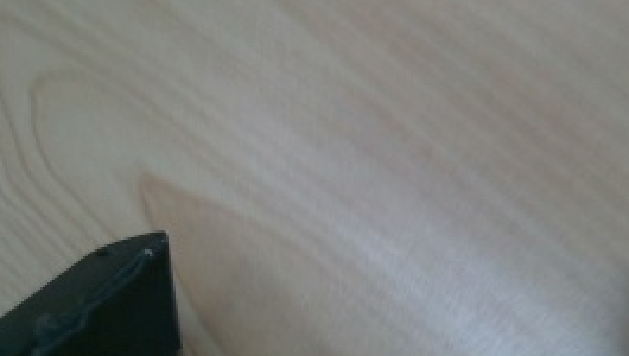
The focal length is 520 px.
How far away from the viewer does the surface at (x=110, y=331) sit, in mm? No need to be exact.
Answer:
69 mm
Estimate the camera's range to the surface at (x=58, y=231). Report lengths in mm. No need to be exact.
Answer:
116 mm
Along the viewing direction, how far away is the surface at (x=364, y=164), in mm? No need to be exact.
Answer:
115 mm
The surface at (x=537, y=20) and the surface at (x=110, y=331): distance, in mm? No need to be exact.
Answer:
119 mm
